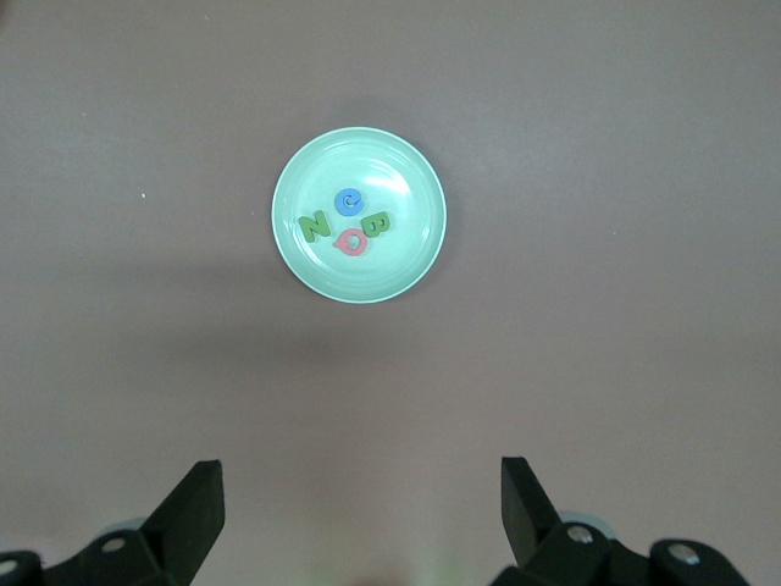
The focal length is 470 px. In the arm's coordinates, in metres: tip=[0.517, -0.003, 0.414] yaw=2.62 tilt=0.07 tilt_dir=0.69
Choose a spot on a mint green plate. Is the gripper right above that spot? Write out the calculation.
Mint green plate: at (359, 214)
Spot straight below the gripper: (389, 284)
Gap right in the image ≈ -0.034 m
Gap up in the image ≈ 0.082 m
Image right, in the arm's axes = (cos(yaw), sin(yaw)) = (cos(2.62), sin(2.62)) = (-0.867, 0.498)
Image up, in the arm's axes = (-sin(yaw), cos(yaw)) = (-0.498, -0.867)
Move = gap right × image right + gap up × image up = -0.034 × (-0.867, 0.498) + 0.082 × (-0.498, -0.867) = (-0.011, -0.088) m
Goal = tip + move = (0.517, -0.003) + (-0.011, -0.088) = (0.506, -0.091) m
Length of the move = √((-0.011)² + (-0.088)²) = 0.089 m
Lined up (within 0.02 m)? 0.089 ≥ 0.02, so no
